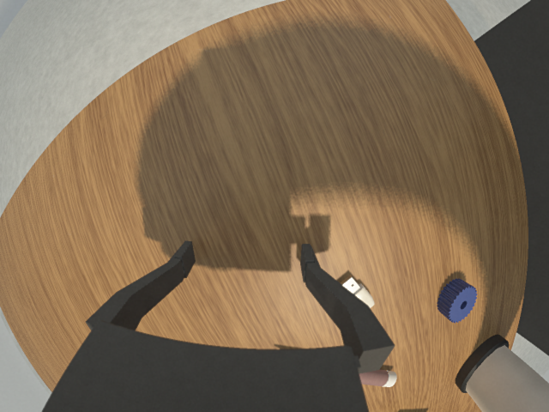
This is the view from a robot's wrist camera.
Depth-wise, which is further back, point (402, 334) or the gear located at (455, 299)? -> point (402, 334)
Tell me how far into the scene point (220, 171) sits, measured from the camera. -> ~14.7cm
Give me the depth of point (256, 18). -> ~13.4cm
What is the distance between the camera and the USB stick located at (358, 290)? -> ~14.2cm
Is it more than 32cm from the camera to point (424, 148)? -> nope
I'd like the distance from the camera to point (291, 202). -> ~14.7cm
